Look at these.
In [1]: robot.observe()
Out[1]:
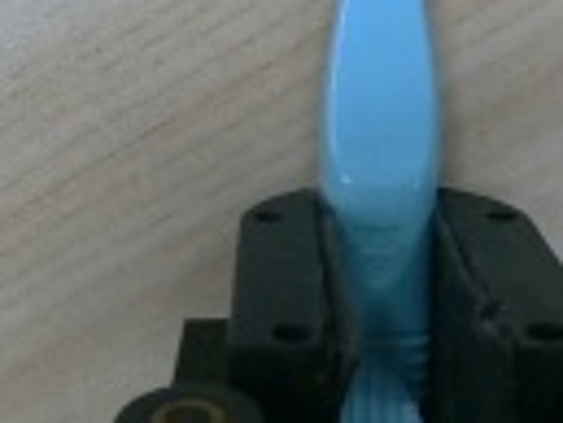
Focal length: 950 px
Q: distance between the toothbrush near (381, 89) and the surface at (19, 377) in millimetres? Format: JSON {"estimate_mm": 55}
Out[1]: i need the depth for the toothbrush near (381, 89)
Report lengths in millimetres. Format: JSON {"estimate_mm": 96}
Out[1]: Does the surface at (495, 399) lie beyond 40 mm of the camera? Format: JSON {"estimate": true}
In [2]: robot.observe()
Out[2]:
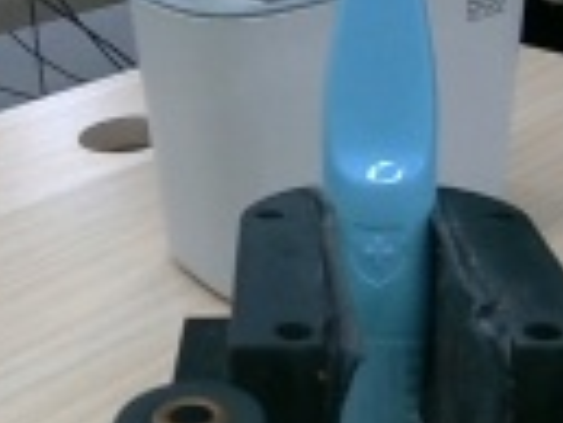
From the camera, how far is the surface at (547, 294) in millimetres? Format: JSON {"estimate_mm": 80}
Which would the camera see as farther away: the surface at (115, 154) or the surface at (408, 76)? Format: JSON {"estimate": "surface at (115, 154)"}
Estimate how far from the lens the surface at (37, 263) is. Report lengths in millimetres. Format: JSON {"estimate_mm": 388}
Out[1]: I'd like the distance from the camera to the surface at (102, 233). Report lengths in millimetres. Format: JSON {"estimate_mm": 108}
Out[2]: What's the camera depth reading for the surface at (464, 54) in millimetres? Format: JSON {"estimate_mm": 352}
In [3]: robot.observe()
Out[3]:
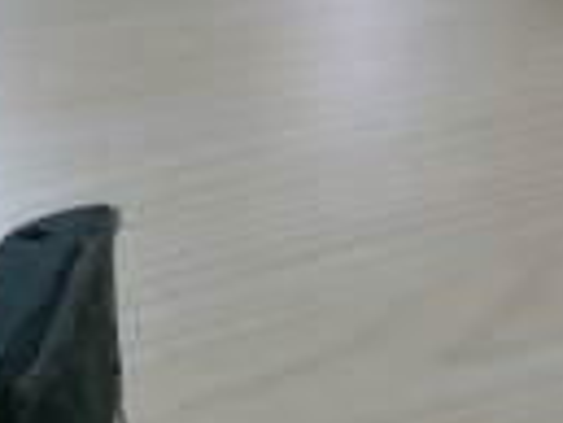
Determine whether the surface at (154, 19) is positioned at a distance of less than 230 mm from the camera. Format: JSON {"estimate": false}
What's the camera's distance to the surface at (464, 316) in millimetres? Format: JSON {"estimate_mm": 224}
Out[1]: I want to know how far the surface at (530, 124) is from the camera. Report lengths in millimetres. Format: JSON {"estimate_mm": 104}
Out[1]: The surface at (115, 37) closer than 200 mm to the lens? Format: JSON {"estimate": true}
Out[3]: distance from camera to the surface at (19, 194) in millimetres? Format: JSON {"estimate_mm": 275}
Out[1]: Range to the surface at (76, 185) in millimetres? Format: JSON {"estimate_mm": 107}
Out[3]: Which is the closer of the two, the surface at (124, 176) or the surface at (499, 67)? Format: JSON {"estimate": "surface at (124, 176)"}
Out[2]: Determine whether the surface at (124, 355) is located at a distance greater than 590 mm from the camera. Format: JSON {"estimate": false}
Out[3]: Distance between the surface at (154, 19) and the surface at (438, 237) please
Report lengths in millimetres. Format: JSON {"estimate_mm": 202}
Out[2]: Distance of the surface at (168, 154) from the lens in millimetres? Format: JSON {"estimate_mm": 346}
